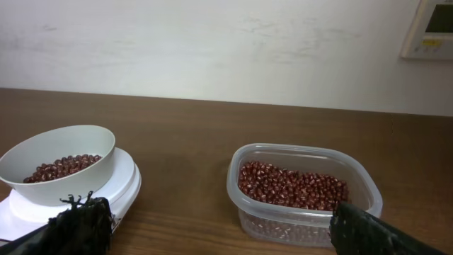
**Question:** left or right to line up w/ the scale @ [25, 215]?
A) left B) right
**Answer:** A

**Question:** left or right to line up w/ the bowl @ [83, 139]?
A) left B) right
**Answer:** A

**Question:** In the gripper's frame, where vertically is the scale @ [25, 215] compared with the gripper's line of pointing?
A) 12 cm down B) 12 cm up
**Answer:** A

**Question:** what's the forward distance to the bowl @ [83, 139] from the fingertips along the approach axis
A) 33 cm B) 22 cm
**Answer:** B

**Question:** Along the line the hand is pointing, how far ahead of the fingertips does the scale @ [25, 215] lie?
A) 12 cm B) 109 cm C) 25 cm D) 52 cm
**Answer:** A

